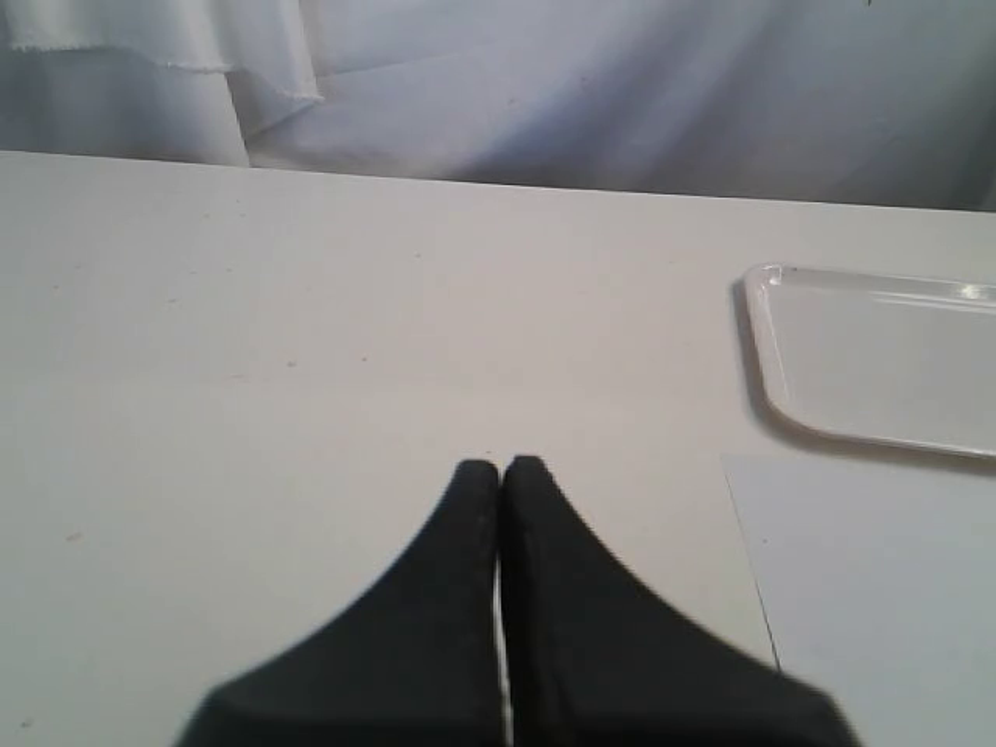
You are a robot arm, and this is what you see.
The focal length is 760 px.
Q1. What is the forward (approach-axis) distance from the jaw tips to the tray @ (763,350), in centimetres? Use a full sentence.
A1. Measured along the approach axis, the fingertips are short of the tray @ (763,350) by 34cm.

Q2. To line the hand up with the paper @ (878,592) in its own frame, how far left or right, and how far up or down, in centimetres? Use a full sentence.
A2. In gripper coordinates, pointing the fingers straight at the paper @ (878,592) calls for a shift of 16cm to the right and 14cm down.

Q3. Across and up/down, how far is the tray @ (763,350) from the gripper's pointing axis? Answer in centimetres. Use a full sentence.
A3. The in-plane displacement from the gripper axis to the tray @ (763,350) amounts to 16cm to the right and 10cm down.

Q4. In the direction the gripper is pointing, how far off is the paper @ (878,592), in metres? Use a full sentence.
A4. In the gripper's forward direction, the gap from the tips to the paper @ (878,592) measures 0.17m.

